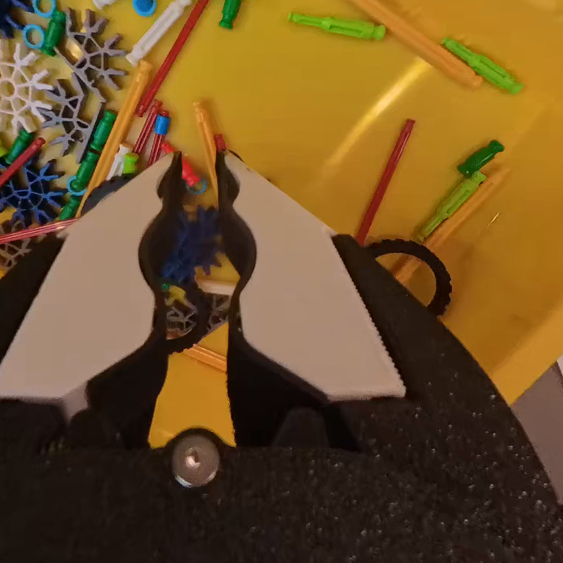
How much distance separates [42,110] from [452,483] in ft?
0.558

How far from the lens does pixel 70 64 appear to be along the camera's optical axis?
136mm

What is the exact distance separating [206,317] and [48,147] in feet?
0.350

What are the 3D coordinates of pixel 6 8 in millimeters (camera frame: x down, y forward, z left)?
(-104, 124, 106)

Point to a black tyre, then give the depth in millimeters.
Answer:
[432, 262], 195 millimeters

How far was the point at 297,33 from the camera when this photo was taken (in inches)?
5.87

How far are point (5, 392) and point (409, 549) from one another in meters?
0.057

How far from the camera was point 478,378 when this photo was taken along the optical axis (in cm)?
7.8

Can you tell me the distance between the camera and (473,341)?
19.3 cm

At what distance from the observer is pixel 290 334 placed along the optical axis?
0.256 ft

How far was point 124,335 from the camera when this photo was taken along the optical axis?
0.235ft

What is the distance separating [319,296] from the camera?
3.37 inches

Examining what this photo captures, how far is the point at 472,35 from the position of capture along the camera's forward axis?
0.151m

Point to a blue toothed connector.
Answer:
(192, 245)

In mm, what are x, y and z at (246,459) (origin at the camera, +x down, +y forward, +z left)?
(22, 58, 5)
